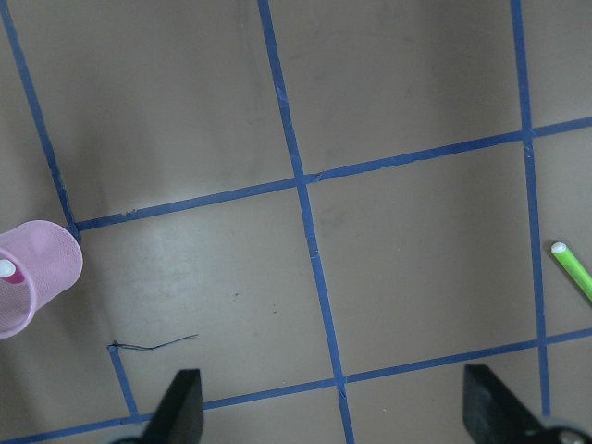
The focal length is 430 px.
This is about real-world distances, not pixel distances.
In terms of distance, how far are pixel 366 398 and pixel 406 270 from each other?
16.4cm

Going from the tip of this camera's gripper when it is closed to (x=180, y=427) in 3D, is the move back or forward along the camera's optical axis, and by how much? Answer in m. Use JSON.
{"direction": "back", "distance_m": 0.039}

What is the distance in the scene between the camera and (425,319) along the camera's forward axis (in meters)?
0.488

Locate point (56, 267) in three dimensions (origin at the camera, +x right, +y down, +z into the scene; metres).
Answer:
(-0.232, 0.044, 0.414)

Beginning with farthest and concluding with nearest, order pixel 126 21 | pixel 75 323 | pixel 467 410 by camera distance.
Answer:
1. pixel 75 323
2. pixel 126 21
3. pixel 467 410

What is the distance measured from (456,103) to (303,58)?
0.159 metres

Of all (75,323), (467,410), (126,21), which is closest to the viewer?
(467,410)

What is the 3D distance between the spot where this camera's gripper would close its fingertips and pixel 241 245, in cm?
31.4

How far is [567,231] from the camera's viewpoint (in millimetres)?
466

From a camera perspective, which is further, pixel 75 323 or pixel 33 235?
pixel 75 323

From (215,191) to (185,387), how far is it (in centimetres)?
33.3

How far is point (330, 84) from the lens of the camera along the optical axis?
427 millimetres

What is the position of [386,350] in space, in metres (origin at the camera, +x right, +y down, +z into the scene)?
(0.102, 0.147, 0.495)

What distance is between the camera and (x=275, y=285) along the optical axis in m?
0.475

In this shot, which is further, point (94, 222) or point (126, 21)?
point (94, 222)

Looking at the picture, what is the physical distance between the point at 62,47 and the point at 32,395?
392 millimetres

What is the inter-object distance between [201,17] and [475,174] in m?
0.317

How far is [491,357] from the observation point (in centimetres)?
50.0

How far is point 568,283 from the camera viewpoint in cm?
48.0

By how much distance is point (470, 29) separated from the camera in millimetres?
417

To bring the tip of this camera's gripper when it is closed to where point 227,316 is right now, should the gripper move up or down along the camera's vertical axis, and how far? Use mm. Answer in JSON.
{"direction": "down", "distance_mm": 49}

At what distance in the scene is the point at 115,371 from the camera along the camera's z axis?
1.629 ft

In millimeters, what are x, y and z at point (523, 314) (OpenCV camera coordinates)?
(256, 106, 488)

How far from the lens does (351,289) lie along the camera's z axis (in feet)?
1.567

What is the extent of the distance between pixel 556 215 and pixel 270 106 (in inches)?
12.83

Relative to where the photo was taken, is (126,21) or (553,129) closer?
(126,21)

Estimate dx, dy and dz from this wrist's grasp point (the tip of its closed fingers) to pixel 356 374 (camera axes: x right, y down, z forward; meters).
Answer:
(0.057, 0.120, 0.342)
